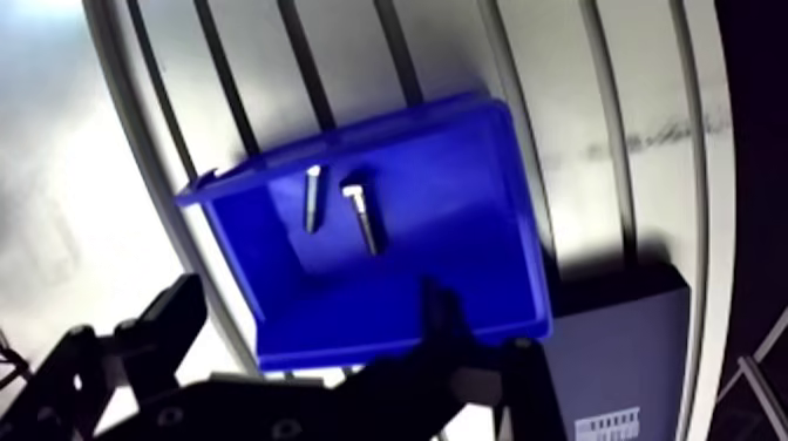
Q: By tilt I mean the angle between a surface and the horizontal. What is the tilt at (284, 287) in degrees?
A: 64
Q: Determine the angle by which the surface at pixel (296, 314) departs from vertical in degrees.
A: 4
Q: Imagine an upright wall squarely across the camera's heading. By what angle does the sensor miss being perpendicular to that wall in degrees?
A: 26
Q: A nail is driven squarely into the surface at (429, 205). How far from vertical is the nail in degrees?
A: 1
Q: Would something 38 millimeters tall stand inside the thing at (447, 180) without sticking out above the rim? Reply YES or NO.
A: YES
